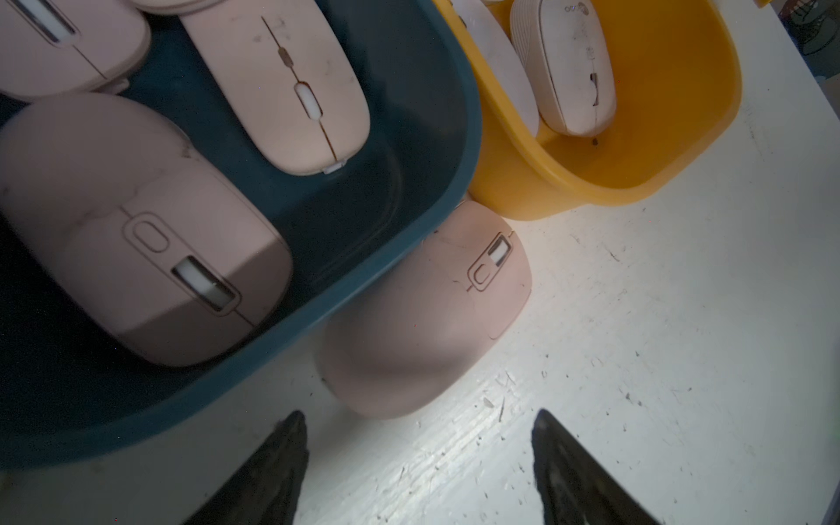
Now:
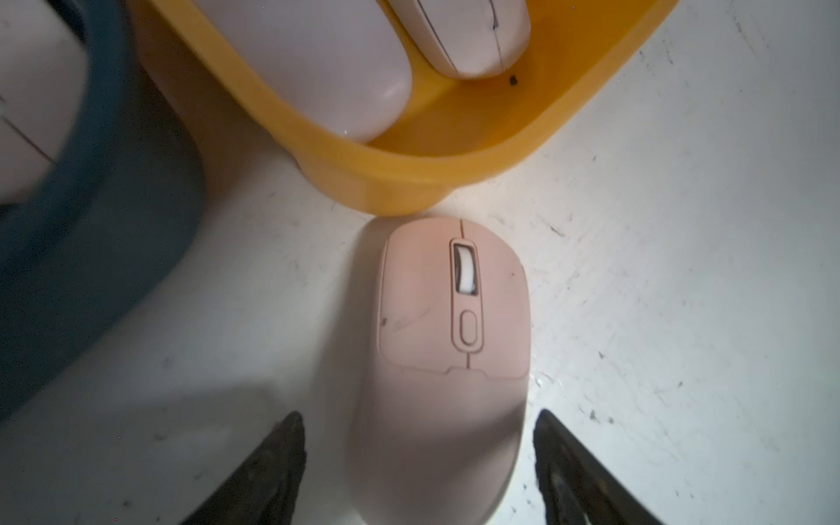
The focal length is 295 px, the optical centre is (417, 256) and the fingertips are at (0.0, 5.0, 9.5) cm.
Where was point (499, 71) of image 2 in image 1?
[592, 134]
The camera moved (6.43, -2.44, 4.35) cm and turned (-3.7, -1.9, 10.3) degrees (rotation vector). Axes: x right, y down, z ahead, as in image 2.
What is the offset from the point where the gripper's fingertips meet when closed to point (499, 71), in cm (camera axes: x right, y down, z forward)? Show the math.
Same point in image 1: (592, 134)
Lens distortion: small
Corrected for the turn = (592, 134) rotated by (3.7, 1.9, -10.3) degrees = (584, 76)
Disparity in x = 584 - 499 = 85 px
Pixels from centre = 584 - 417 = 167 px
Depth = (focal length × move right - pixels from centre × move ahead) / disparity = (295 × 6.43 - 167 × 4.35) / 85 = (1896.85 - 726.45) / 85 = 1170.4 / 85 = 13.8 cm
Right of the camera ≈ 3.8 cm
Down from the camera ≈ -8.1 cm
Offset = (right, down, depth) - fingertips = (3.8, -8.1, 13.8) - (0.0, 5.0, 9.5) = (3.8, -13.1, 4.3) cm
Between the fingers? no
